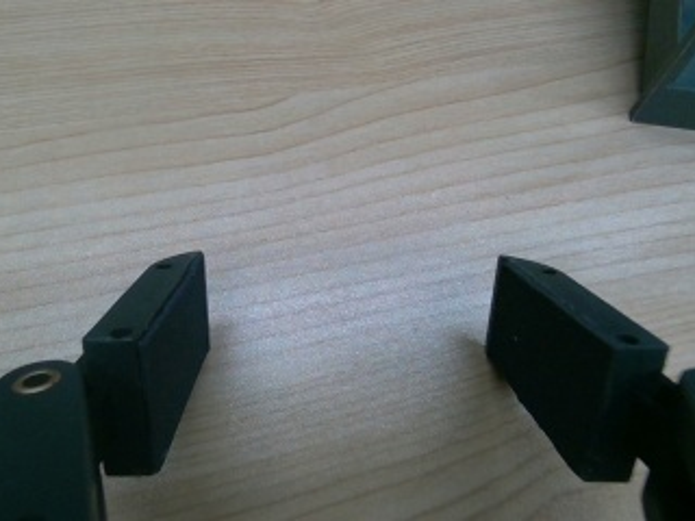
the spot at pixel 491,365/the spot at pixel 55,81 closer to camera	the spot at pixel 491,365
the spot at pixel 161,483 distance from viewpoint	9.1cm
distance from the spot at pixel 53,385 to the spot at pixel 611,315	8.0cm
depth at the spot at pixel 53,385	5.9cm
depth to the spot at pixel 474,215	13.1cm
